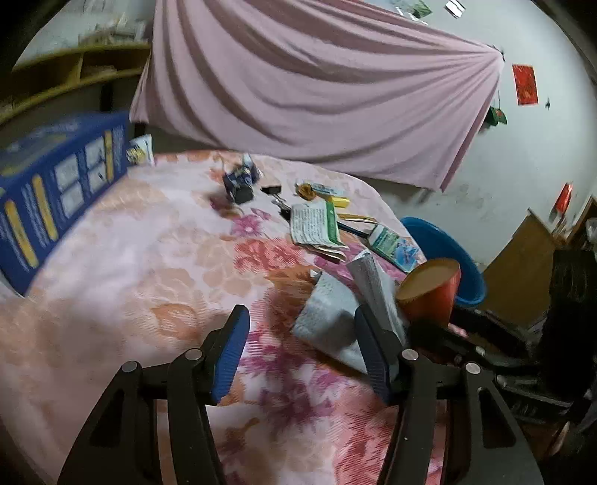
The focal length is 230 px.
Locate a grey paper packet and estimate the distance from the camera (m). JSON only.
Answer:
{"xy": [328, 317], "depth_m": 0.130}

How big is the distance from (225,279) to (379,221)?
0.267 metres

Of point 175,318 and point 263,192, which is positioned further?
point 263,192

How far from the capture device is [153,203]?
186mm

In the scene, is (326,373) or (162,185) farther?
(162,185)

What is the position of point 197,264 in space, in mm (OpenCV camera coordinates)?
(-76, 10, 160)

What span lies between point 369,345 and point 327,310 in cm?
4.0

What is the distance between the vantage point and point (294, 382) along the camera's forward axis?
120mm

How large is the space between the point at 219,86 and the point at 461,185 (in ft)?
5.205

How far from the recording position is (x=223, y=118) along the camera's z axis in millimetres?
886

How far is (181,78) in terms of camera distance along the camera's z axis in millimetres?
697

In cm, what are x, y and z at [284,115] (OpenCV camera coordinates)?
(-6.9, -63.2, 93.4)

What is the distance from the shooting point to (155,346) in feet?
0.346

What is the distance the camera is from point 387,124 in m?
0.969

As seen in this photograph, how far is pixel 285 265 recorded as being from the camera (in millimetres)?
190

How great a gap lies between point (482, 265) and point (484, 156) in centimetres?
117.9

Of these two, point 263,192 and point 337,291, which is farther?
point 263,192

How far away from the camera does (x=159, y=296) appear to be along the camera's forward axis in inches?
5.11
